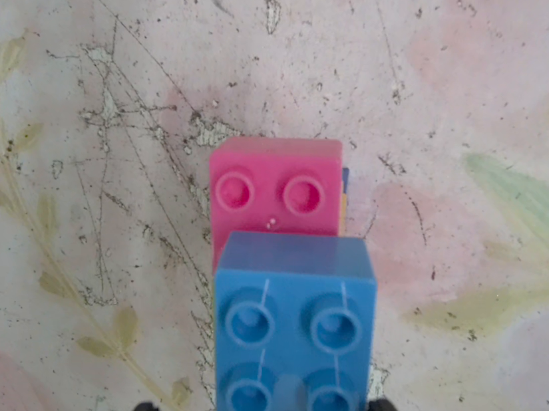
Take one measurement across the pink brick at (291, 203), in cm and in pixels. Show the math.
True size ≈ 3.0 cm
Edges: (211, 203), (341, 203)
Size in pixels = 341 − 211 = 130 px
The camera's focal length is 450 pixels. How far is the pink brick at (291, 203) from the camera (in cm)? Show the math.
Depth = focal length × true size / size in pixels = 450 × 3.0 / 130 = 10.4 cm
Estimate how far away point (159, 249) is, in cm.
25.4
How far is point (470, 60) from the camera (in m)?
0.196
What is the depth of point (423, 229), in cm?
21.9
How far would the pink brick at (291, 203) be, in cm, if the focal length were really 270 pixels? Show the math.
Depth = focal length × true size / size in pixels = 270 × 3.0 / 130 = 6.2 cm
